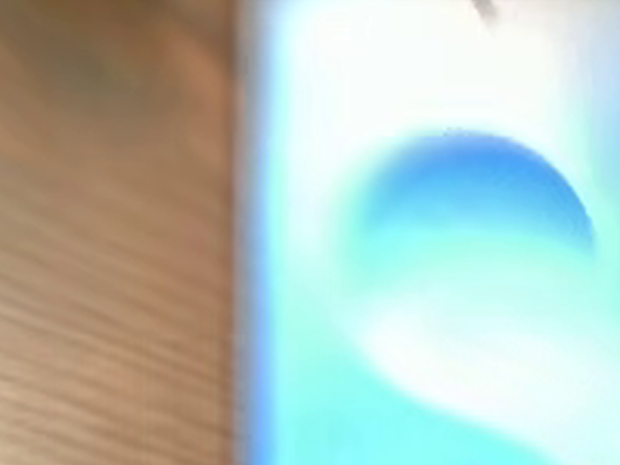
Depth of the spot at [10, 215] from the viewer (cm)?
17.7 cm
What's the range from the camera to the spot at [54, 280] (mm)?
182 mm
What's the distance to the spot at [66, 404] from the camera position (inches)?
7.5 in
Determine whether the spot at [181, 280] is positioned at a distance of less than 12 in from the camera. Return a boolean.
true
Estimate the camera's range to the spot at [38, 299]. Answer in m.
0.182 m
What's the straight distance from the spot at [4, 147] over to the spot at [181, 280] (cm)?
3.8 cm
